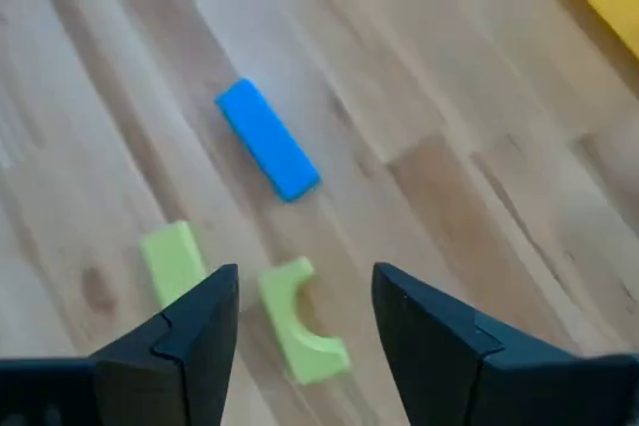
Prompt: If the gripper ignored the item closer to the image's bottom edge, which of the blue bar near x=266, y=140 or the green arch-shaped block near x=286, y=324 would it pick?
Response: the blue bar

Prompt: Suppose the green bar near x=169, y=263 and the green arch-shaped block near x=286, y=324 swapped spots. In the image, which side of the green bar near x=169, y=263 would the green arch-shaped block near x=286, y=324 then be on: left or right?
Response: left

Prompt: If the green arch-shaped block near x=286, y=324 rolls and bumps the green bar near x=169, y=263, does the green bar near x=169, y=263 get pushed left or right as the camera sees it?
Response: left

